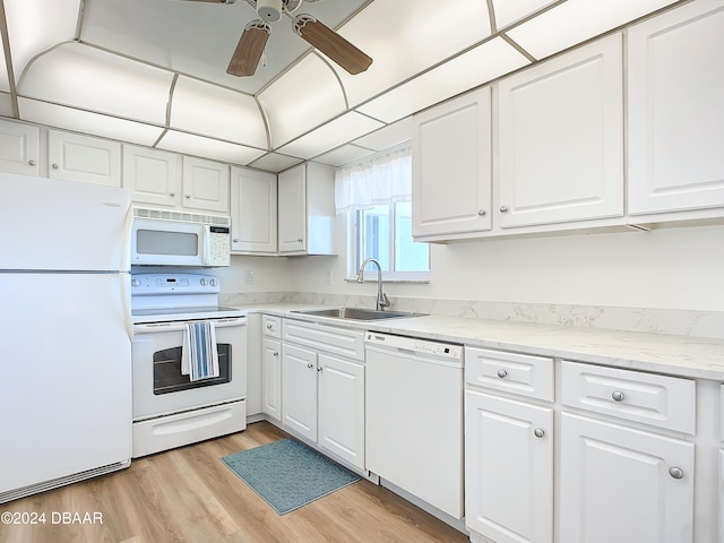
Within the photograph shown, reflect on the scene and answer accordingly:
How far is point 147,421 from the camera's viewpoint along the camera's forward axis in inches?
96.6

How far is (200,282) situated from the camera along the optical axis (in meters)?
3.20

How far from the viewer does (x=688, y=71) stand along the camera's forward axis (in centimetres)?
136

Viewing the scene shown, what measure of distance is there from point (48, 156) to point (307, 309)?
1950 millimetres

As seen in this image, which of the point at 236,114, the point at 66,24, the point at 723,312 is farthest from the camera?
the point at 236,114

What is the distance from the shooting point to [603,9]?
56.3 inches

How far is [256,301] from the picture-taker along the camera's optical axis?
3688mm

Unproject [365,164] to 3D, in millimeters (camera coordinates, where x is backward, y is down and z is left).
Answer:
(-3102, -853, -32)

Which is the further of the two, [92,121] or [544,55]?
[92,121]

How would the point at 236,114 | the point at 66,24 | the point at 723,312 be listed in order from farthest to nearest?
the point at 236,114, the point at 66,24, the point at 723,312

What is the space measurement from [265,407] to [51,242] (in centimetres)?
176

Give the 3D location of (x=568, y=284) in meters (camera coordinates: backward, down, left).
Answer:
(-1.94, 0.06, -1.03)

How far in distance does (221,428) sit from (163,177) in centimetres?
190

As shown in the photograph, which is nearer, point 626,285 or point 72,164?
point 626,285

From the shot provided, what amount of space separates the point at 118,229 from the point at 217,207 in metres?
1.02

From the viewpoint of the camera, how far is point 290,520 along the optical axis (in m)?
1.81

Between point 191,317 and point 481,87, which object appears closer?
point 481,87

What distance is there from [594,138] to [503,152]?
39 centimetres

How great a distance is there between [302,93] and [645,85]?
1.81 metres

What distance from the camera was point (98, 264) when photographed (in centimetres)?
219

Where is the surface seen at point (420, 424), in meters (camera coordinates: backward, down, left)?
(-1.80, 0.71, -0.27)

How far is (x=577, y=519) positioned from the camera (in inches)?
51.1

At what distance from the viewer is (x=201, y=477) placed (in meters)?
2.20
